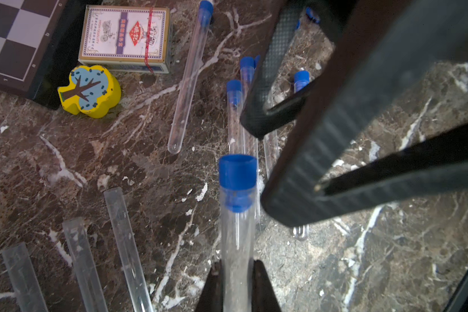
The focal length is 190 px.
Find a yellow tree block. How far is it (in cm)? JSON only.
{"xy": [89, 90], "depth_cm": 19.3}
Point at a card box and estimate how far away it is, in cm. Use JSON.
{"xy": [124, 38], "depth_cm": 19.7}
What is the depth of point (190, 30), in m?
0.221
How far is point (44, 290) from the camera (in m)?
0.183
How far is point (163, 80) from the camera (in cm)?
21.1
